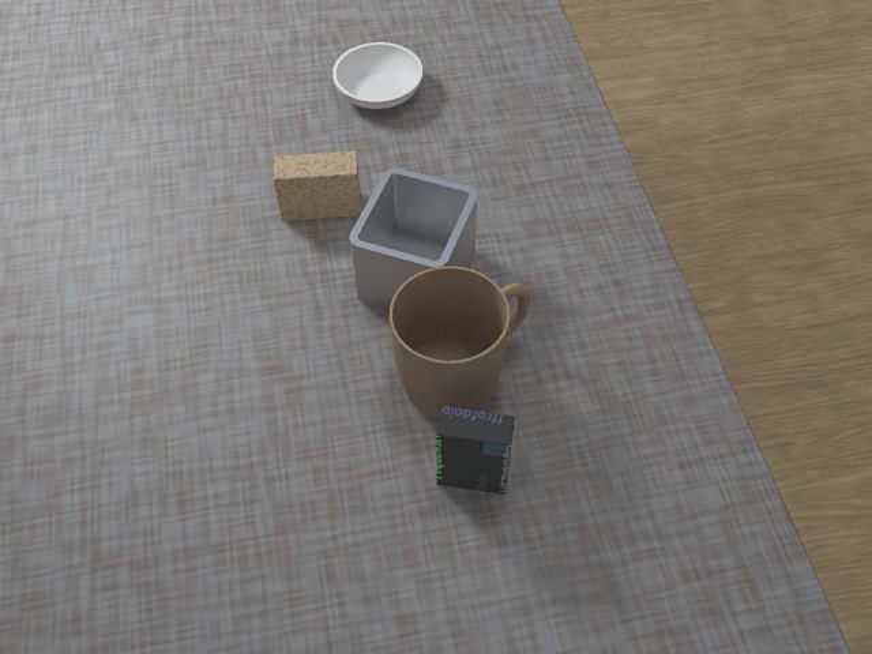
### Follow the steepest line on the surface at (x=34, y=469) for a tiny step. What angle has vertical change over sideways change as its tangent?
0 deg

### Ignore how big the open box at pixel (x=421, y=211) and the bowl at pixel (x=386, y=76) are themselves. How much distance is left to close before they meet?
14.0 cm

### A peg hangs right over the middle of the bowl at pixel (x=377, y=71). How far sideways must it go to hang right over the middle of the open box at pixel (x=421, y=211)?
23.9 cm

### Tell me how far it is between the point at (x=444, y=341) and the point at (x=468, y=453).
14.1 cm

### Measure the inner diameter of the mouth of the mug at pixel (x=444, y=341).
8.3 cm

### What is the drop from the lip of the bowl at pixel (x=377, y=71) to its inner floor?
2.2 cm

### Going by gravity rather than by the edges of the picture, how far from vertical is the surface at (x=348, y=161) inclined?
90 deg

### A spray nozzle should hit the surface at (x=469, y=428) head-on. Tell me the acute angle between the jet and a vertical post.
0 deg

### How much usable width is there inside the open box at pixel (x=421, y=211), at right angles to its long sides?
6.9 cm

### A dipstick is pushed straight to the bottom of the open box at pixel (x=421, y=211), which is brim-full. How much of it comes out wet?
6.9 cm

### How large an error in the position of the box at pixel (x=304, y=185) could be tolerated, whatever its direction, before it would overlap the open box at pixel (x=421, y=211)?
3.2 cm

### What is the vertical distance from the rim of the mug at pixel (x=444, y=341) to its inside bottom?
8.3 cm

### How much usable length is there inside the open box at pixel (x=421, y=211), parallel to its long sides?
7.7 cm

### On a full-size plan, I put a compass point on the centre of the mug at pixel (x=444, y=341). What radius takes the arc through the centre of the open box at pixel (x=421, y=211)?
11.0 cm

